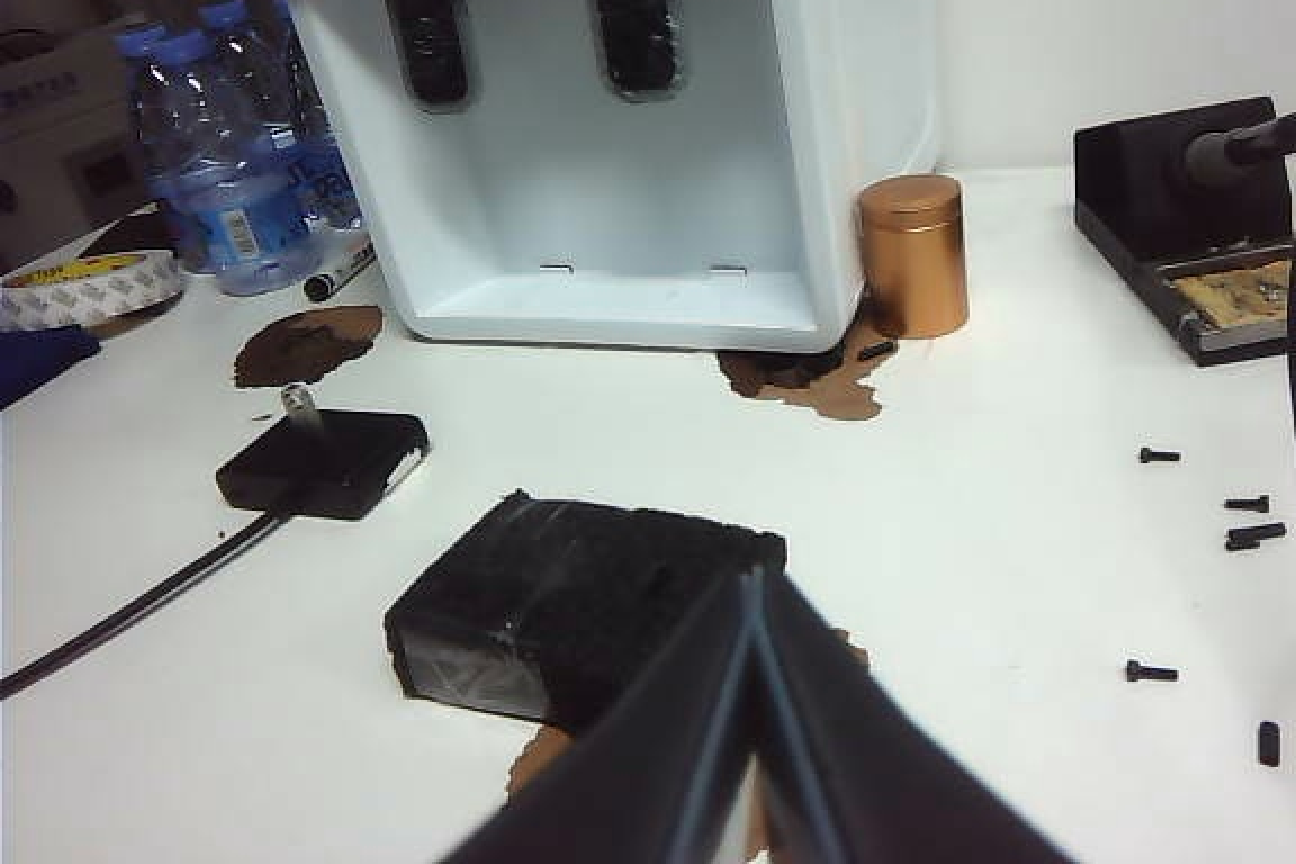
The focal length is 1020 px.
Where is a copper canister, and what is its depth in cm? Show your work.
Pixel: (912, 228)
Opposite edges: (908, 176), (919, 335)
Apparent span = √((919 − 908)² + (335 − 176)²) = 159 px
True span ≈ 7.3 cm
Distance from the camera = focal length × true span / apparent span = 1020 × 7.3 / 159 = 46.8 cm
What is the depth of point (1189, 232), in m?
0.466
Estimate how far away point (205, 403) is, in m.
0.531
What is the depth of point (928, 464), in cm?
38.8
